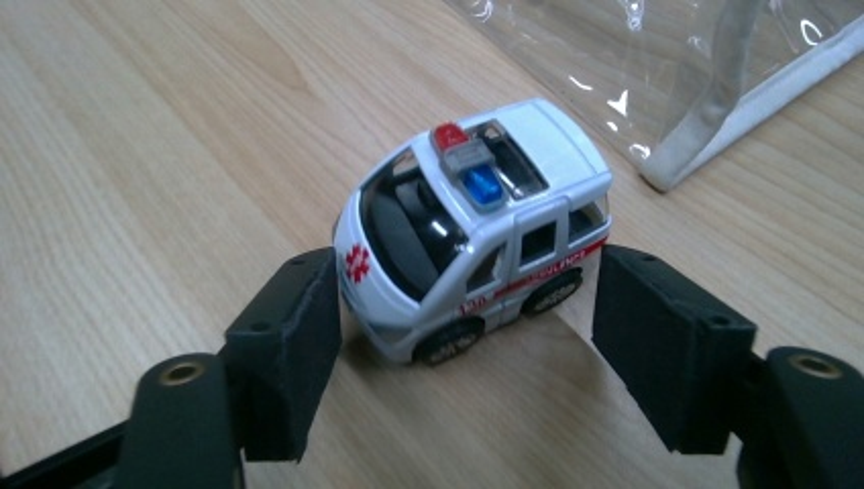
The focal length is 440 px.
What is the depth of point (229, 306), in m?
0.114
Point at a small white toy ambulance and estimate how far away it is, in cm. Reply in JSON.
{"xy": [471, 223], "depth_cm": 8.5}
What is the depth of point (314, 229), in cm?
12.7
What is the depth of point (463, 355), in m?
0.109
